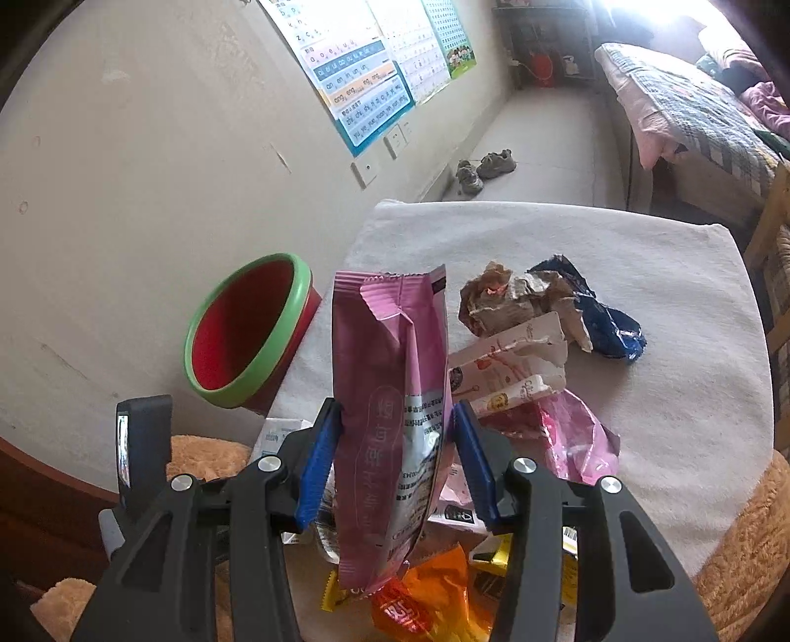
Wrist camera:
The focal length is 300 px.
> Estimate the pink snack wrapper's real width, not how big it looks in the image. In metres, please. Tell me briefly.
Close to 0.035 m.
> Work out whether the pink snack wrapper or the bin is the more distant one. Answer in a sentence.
My answer is the bin.
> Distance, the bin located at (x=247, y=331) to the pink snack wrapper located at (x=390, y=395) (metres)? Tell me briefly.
0.486 m or so.
